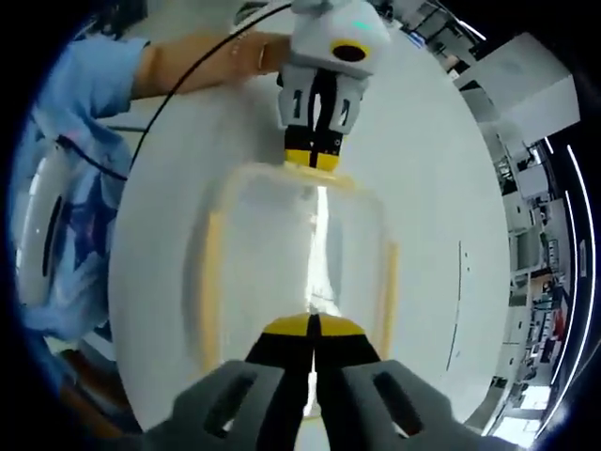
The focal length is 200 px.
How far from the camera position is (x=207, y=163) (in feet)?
0.631

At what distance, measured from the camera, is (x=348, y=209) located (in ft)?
0.808

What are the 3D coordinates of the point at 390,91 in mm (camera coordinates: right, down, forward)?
(189, -329, 366)

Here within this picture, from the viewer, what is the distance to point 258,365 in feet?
0.188

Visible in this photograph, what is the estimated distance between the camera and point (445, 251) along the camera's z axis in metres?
0.314

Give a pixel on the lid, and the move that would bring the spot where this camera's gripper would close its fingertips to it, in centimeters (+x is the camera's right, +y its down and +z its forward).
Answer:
(282, 234), offset (-4.3, -4.8, 8.1)

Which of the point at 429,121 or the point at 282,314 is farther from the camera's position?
the point at 429,121

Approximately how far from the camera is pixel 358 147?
0.277m

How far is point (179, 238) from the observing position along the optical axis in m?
0.169

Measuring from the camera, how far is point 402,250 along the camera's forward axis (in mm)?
268

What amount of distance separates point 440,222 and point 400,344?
0.235 m

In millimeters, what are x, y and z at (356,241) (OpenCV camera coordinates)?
(56, 16, 242)

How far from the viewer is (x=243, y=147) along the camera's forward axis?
212 millimetres

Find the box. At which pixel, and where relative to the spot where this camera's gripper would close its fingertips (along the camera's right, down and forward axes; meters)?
(297, 263), offset (-0.027, -0.017, 0.081)

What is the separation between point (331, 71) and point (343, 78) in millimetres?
12

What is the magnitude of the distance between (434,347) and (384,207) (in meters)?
0.280

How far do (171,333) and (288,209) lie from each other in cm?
19.0

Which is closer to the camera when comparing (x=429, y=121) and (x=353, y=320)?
(x=353, y=320)

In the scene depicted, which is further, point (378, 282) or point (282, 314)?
point (378, 282)
